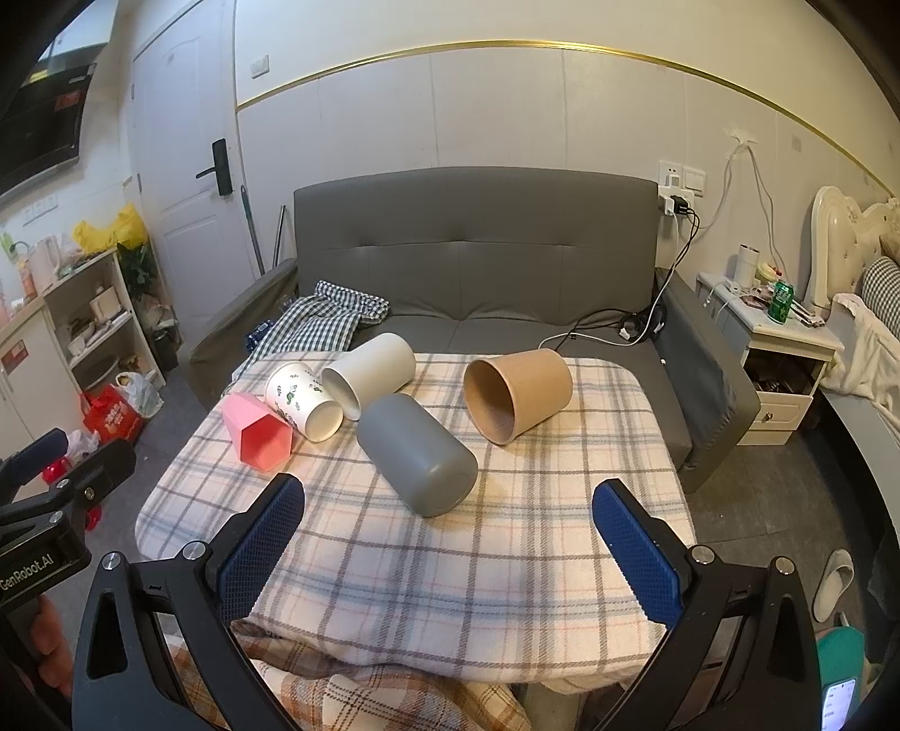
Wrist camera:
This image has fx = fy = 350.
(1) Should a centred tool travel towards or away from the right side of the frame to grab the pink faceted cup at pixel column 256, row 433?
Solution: Away from
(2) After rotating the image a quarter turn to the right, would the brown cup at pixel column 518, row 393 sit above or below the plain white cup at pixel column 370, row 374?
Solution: Below
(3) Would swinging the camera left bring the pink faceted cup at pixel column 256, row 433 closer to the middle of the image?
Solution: Yes
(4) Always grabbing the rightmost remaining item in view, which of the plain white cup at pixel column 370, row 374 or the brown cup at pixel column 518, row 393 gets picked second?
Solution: The plain white cup
